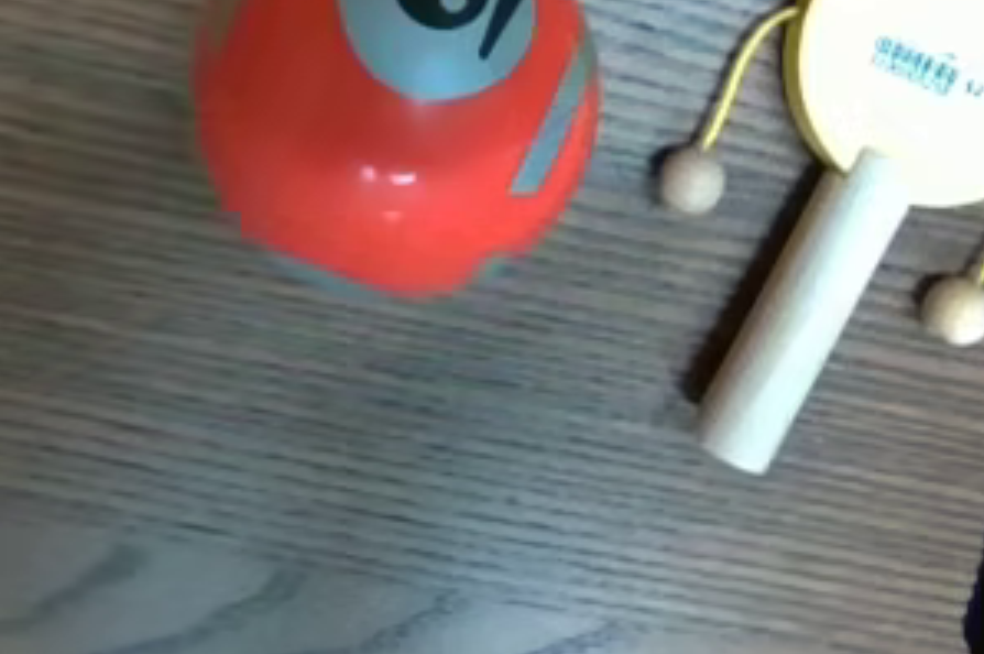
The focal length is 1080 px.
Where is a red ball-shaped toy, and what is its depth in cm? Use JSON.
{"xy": [397, 67], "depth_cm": 12.8}
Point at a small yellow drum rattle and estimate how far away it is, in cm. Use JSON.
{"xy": [939, 37], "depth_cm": 17.8}
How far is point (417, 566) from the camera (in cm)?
20.4
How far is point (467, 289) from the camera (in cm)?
19.3
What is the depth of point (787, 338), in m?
0.182
